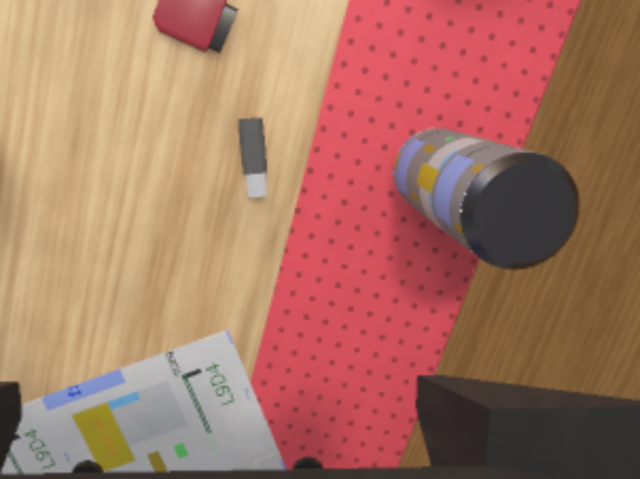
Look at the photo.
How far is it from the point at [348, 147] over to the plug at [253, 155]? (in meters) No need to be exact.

0.06 m

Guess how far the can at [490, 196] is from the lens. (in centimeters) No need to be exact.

28 cm

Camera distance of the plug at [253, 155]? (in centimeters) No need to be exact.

38 cm

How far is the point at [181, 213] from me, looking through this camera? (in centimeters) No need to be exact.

40 cm

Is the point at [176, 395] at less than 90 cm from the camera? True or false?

True

